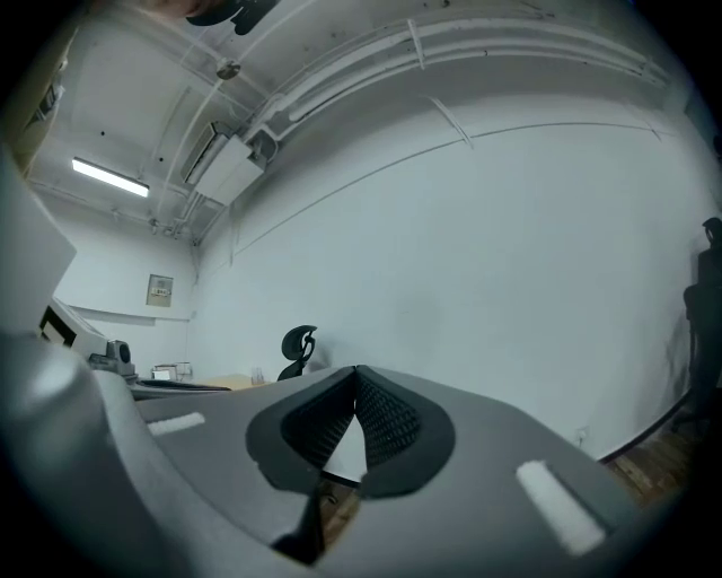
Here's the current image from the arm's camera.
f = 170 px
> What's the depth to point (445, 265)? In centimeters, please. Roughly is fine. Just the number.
81
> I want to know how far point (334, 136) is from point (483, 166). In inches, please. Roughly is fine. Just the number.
57
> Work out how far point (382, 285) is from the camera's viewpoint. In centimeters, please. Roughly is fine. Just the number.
96
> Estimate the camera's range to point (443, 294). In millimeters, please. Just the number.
796
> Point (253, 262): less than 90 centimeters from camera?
No
